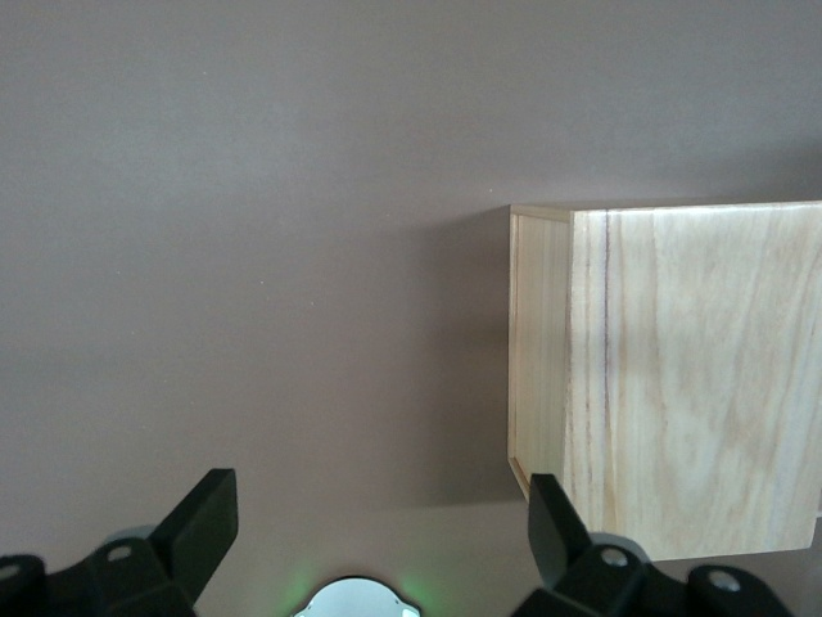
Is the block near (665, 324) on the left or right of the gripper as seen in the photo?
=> Right
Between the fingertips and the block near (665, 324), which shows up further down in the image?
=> The fingertips
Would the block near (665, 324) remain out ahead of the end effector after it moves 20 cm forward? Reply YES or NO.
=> YES
